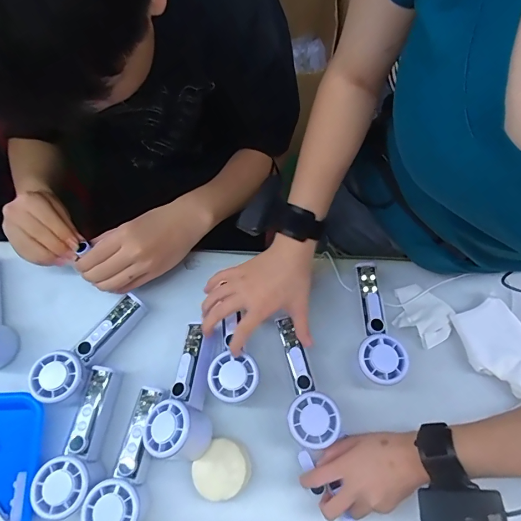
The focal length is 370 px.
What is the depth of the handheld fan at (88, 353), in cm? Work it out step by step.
Edges: (31, 395), (146, 309)
Actual size: about 18.0 cm
Apparent size = sqrt((146 - 31)^2 + (395 - 309)^2) = 144 px
Depth = focal length * actual size / apparent size = 370 * 18.0 / 144 = 46.2 cm
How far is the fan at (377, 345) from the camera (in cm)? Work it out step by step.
Edges: (356, 264), (399, 381)
Actual size: about 15.3 cm
Apparent size = sqrt((399 - 356)^2 + (381 - 264)^2) = 125 px
Depth = focal length * actual size / apparent size = 370 * 15.3 / 125 = 45.3 cm
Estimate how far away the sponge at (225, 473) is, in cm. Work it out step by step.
Edges: (221, 437), (221, 501)
Actual size: about 7.4 cm
Apparent size = 501 - 437 = 64 px
Depth = focal length * actual size / apparent size = 370 * 7.4 / 64 = 42.8 cm
